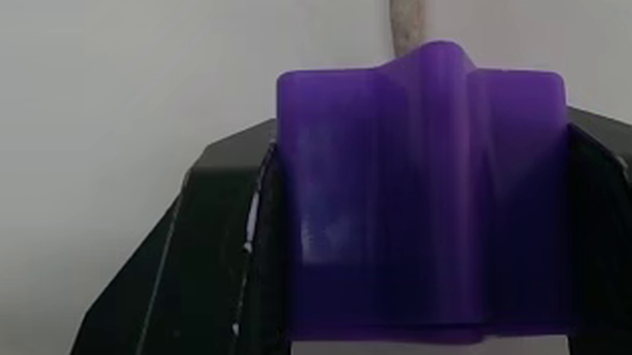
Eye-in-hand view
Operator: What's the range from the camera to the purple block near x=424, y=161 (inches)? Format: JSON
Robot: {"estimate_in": 3.1}
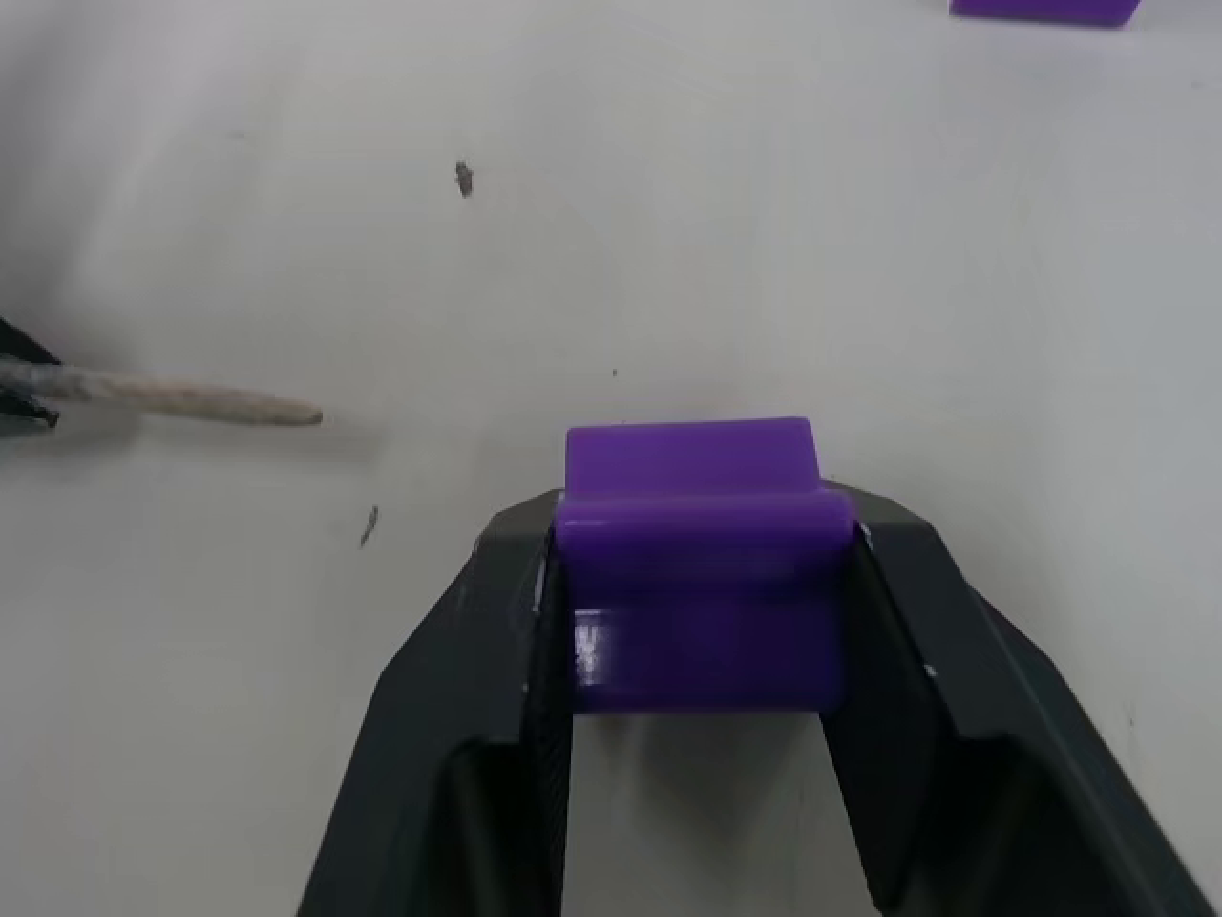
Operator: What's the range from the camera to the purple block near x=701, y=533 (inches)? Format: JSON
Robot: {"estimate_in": 3.0}
